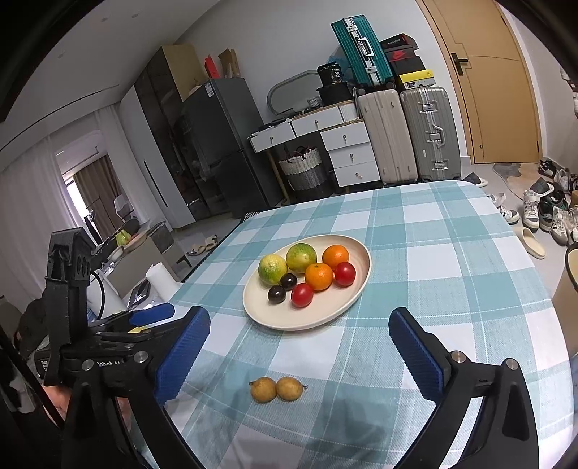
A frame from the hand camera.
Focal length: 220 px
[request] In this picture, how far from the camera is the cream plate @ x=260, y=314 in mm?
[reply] About 303mm.
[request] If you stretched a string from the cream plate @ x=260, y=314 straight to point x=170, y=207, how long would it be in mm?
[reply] That's roughly 3102mm.
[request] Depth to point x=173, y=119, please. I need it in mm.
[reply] Maybe 1870mm.
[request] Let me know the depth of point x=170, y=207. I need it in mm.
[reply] Close to 2741mm.
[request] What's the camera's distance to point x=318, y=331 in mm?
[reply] It's about 255mm away.
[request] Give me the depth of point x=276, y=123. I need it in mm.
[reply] Estimated at 1572mm.
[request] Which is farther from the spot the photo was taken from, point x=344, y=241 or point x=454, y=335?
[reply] I think point x=344, y=241.
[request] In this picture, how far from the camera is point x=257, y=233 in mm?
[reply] The depth is 578mm.
